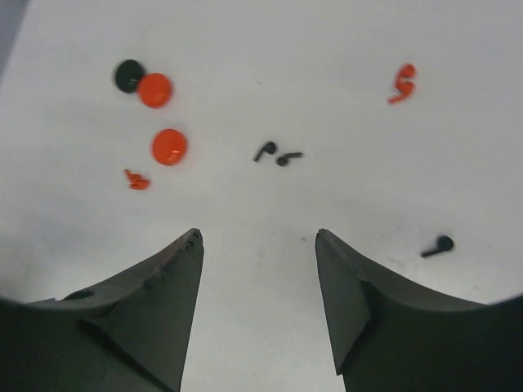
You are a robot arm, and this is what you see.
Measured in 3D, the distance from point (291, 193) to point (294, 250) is 6.8 centimetres.
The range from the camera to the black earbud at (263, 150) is 38.9 centimetres.
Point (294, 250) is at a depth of 36.6 centimetres.
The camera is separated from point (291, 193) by 37.7 centimetres.
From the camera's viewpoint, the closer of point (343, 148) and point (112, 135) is point (343, 148).
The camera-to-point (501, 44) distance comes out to 33.8 centimetres.
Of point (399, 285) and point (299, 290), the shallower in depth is point (399, 285).
